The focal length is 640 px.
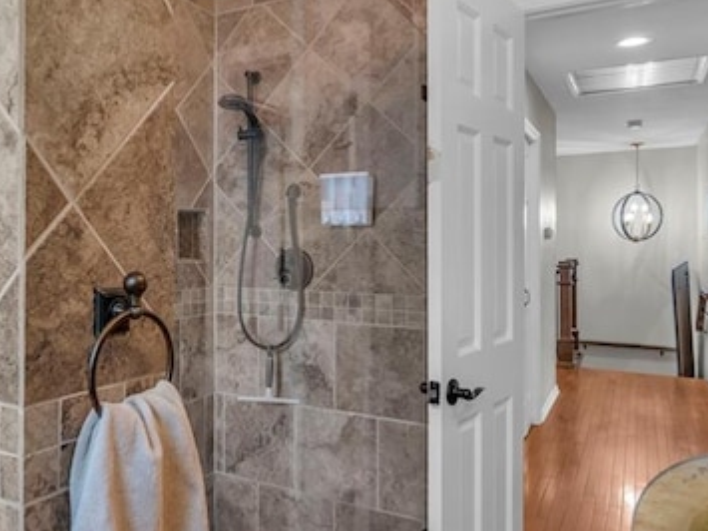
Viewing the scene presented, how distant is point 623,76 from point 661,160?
3.97 meters

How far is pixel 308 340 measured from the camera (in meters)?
2.30

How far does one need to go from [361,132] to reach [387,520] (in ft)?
4.28

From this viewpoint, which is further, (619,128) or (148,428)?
(619,128)

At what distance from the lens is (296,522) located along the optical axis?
2294mm

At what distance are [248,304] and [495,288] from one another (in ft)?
2.76

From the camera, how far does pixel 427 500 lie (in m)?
1.96

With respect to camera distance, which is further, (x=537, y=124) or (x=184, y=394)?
(x=537, y=124)

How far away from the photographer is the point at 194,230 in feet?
6.87

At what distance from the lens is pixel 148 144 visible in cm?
88

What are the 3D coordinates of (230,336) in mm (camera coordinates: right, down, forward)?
(-451, 256, 2259)

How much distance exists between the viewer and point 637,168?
8.34 metres

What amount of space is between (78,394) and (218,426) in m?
1.48

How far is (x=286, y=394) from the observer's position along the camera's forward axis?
90.9 inches

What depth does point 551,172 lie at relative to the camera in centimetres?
574

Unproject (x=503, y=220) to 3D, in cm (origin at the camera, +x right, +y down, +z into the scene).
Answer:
(45, -14, 210)

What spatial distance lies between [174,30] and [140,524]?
721mm

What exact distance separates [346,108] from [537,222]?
2.97 m

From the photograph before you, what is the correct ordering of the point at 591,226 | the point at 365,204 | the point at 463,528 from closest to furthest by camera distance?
the point at 463,528
the point at 365,204
the point at 591,226

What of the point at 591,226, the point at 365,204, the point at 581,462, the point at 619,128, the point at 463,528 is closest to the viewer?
the point at 463,528

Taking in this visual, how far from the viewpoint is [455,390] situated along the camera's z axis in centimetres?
176

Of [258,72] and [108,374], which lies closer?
[108,374]

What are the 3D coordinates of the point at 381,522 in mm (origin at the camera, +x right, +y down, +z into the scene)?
(81, 858, 2193)
